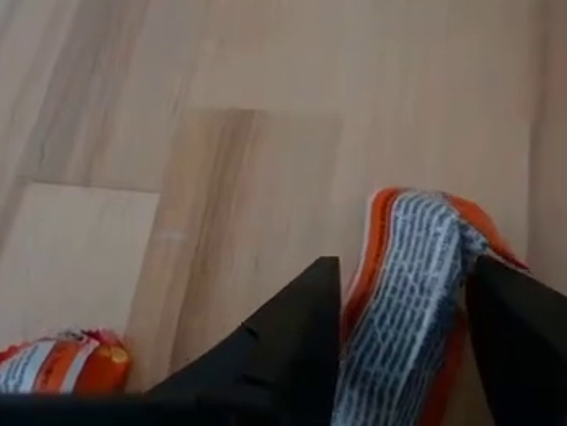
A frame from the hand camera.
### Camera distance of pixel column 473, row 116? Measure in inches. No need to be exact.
roughly 5 in

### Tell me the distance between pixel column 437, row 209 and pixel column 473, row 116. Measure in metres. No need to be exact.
roughly 0.04 m

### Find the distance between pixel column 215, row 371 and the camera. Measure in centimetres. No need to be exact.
roughly 6 cm

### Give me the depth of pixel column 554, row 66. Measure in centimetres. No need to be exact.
roughly 12 cm

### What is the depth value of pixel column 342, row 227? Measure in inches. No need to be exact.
roughly 5 in

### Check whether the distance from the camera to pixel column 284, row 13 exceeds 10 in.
nope

